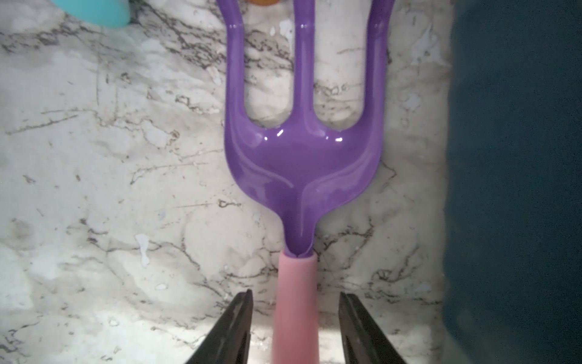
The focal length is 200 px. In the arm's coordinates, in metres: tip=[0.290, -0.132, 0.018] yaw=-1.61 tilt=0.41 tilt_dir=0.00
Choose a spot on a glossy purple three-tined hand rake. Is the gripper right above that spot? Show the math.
Glossy purple three-tined hand rake: at (303, 158)
Going straight down, the gripper lands at: (294, 301)
Gap right in the picture ≈ 0.004 m
Gap up in the picture ≈ 0.062 m
Picture right, in the arm's axes = (cos(yaw), sin(yaw)) = (cos(-1.61), sin(-1.61)) = (-0.039, -0.999)
Picture up, in the arm's axes = (-sin(yaw), cos(yaw)) = (0.999, -0.039)
Move = gap right × picture right + gap up × picture up = 0.004 × (-0.039, -0.999) + 0.062 × (0.999, -0.039) = (0.062, -0.006) m
Target = tip + move = (0.290, -0.132) + (0.062, -0.006) = (0.352, -0.138) m
Distance to move = √(0.062² + (-0.006)²) = 0.062 m
Lined up (within 0.02 m)? 0.062 ≥ 0.02, so no
